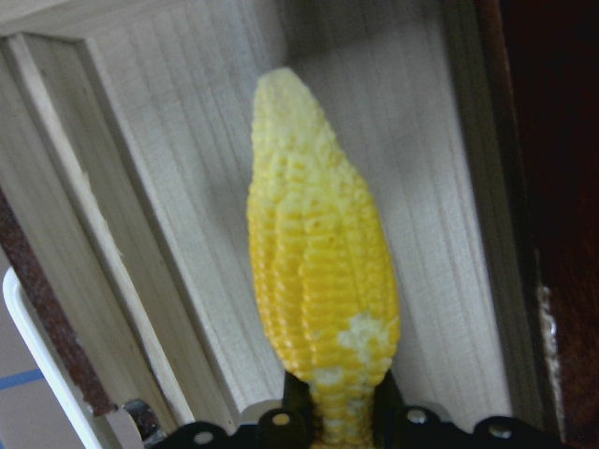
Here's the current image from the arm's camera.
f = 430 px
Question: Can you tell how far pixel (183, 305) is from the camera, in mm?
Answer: 209

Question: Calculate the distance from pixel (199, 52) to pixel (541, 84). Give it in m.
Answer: 0.131

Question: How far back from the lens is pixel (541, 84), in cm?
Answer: 11.4

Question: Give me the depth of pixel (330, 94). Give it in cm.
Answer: 18.8

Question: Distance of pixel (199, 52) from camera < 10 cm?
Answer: No

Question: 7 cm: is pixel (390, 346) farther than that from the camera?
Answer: Yes

